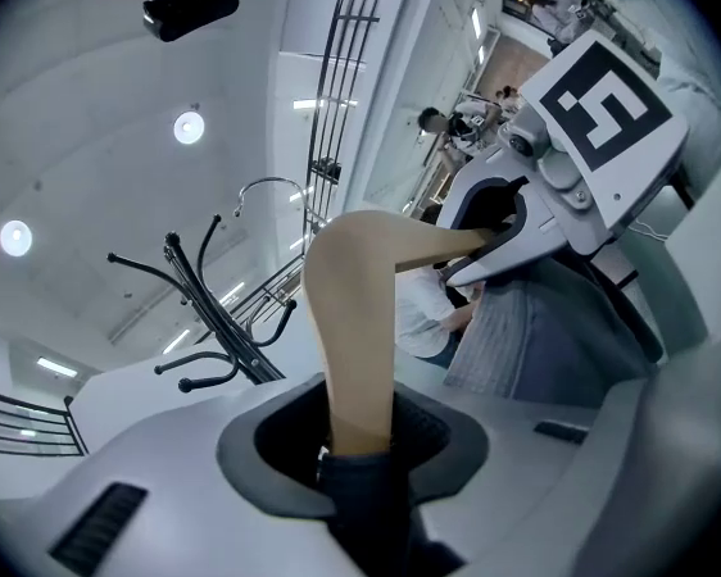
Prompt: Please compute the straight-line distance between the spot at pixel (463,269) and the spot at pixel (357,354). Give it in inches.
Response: Roughly 4.7 in.

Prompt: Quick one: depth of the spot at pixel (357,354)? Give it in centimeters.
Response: Roughly 8.4 cm.

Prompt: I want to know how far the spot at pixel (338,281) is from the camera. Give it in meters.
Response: Roughly 0.095 m.

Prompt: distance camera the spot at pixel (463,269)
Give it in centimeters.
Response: Roughly 15.1 cm.

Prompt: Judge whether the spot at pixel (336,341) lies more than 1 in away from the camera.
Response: Yes.

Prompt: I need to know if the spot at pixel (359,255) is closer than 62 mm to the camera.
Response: No.

